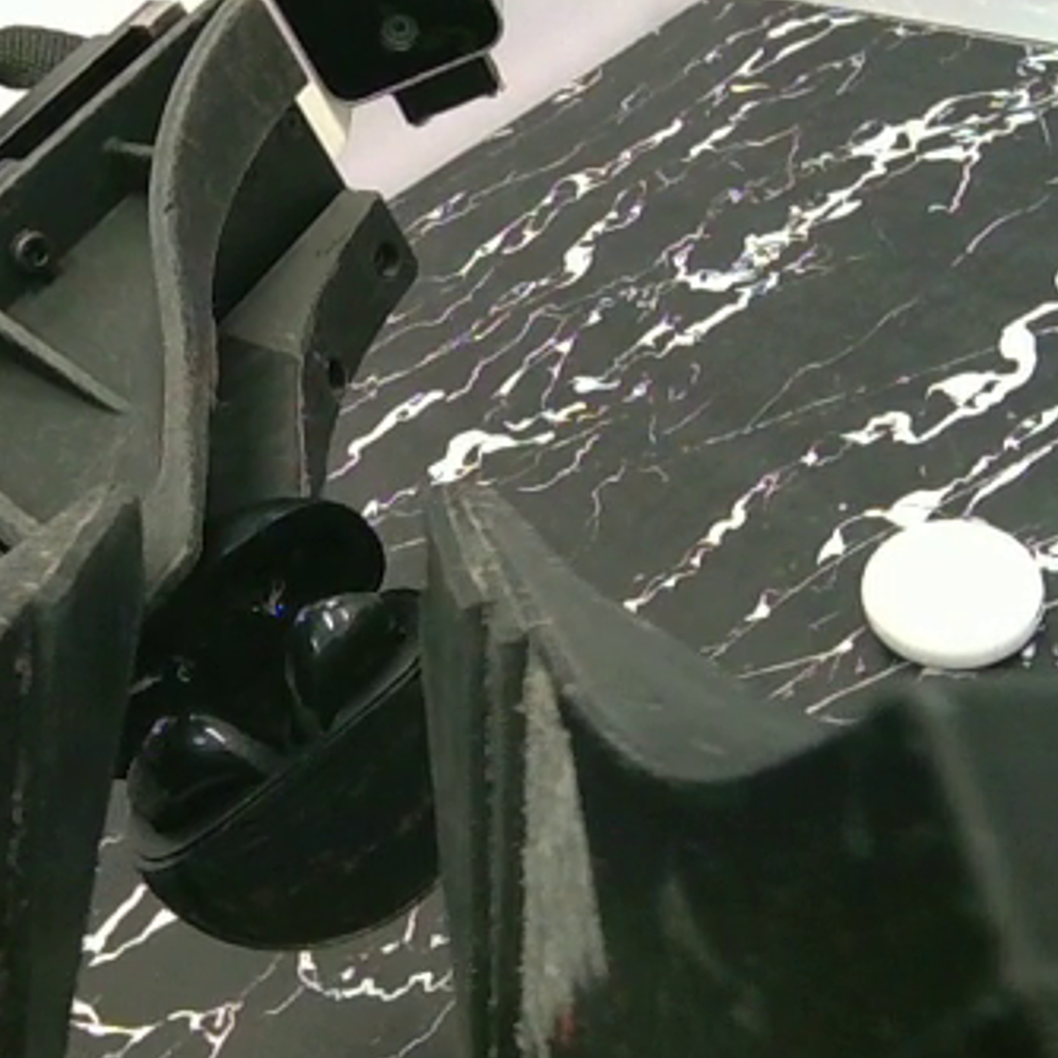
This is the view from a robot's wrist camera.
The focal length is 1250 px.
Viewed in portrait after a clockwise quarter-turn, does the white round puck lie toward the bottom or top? bottom
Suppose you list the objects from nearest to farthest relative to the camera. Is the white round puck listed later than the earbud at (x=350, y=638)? yes
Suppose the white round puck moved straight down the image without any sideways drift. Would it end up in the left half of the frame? no
